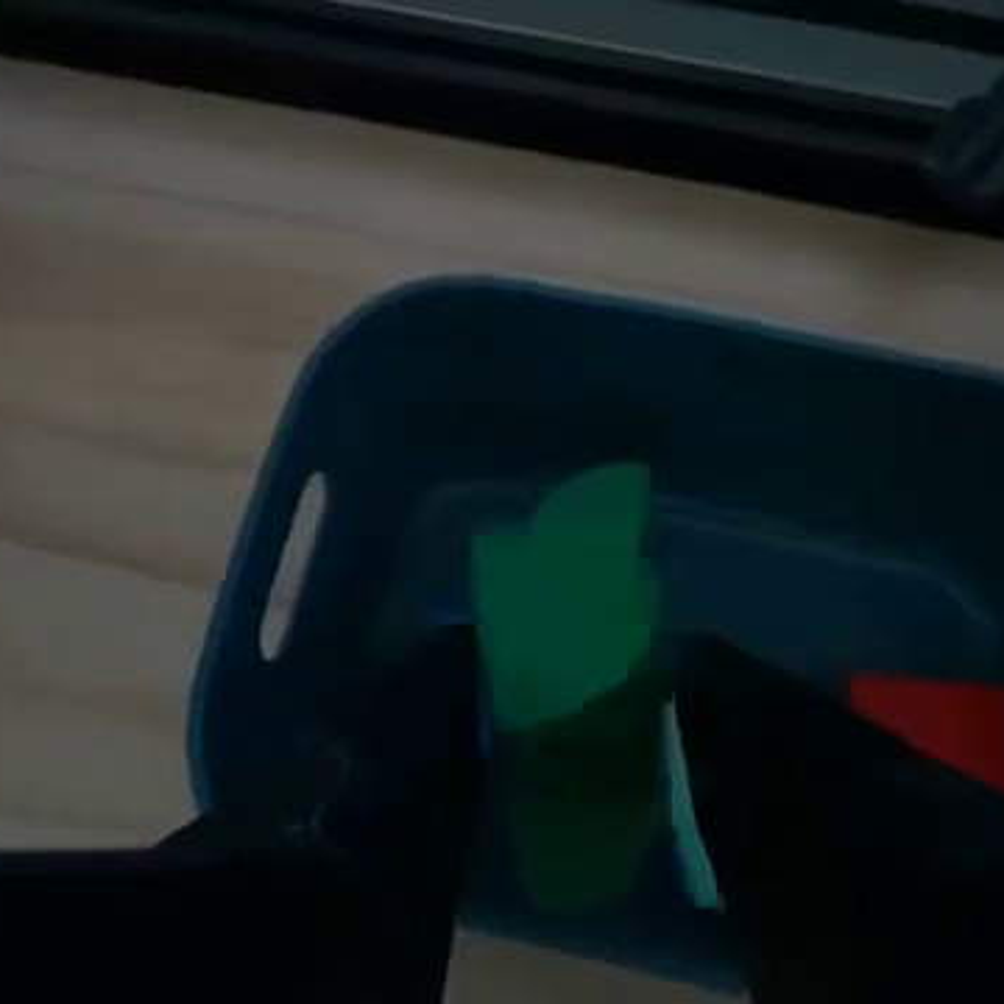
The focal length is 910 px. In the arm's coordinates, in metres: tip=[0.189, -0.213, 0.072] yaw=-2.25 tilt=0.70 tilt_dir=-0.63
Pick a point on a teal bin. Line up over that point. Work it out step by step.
Teal bin: pixel (944, 520)
Spot straight below the gripper: (592, 663)
Error right in the picture ~ 0.076 m
Error up in the picture ~ 0.041 m
Picture right, in the arm's axes = (cos(yaw), sin(yaw)) = (cos(-2.25), sin(-2.25)) = (-0.628, -0.778)
Picture up, in the arm's axes = (-sin(yaw), cos(yaw)) = (0.778, -0.628)
Move = error right * picture right + error up * picture up = 0.076 * (-0.628, -0.778) + 0.041 * (0.778, -0.628) = (-0.016, -0.085) m
New position = tip + move = (0.189, -0.213) + (-0.016, -0.085) = (0.173, -0.298) m
Length of the move = sqrt((-0.016)**2 + (-0.085)**2) = 0.086 m
Lined up before the move (within 0.02 m)? 0.086 >= 0.02, so no
